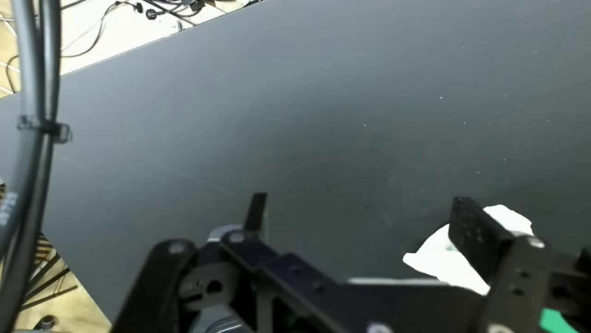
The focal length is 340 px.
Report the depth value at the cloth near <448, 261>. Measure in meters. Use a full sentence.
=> Looking through the camera, the cloth near <448, 261> is about 0.60 m away.
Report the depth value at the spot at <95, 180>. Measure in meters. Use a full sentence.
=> The camera's distance to the spot at <95, 180> comes out to 0.55 m.
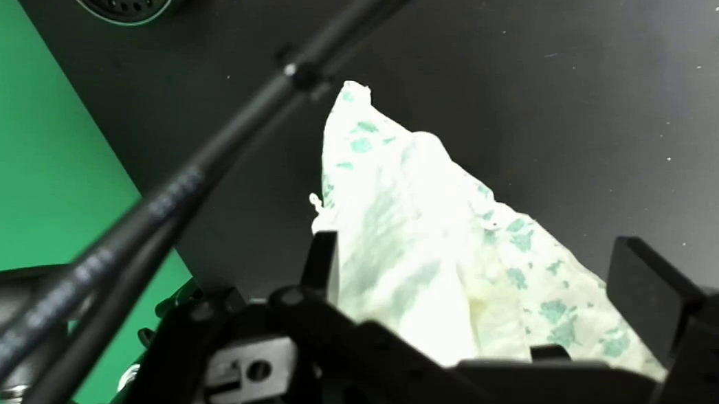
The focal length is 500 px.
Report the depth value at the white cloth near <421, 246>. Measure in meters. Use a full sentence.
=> Looking through the camera, the white cloth near <421, 246> is about 0.21 m away.
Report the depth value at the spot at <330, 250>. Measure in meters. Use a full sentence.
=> The camera's distance to the spot at <330, 250> comes out to 0.14 m.
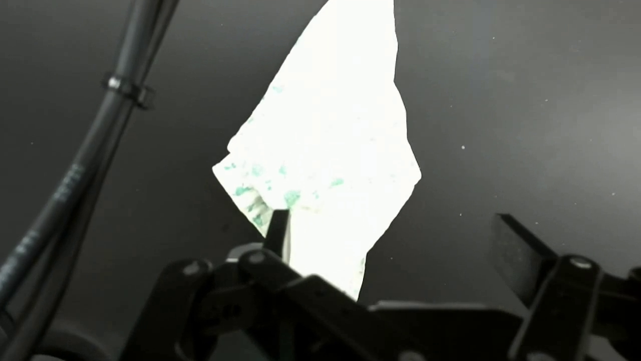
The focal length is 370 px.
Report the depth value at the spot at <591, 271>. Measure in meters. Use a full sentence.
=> Looking through the camera, the spot at <591, 271> is about 0.11 m away.
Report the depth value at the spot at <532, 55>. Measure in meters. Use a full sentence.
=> The camera's distance to the spot at <532, 55> comes out to 0.29 m.
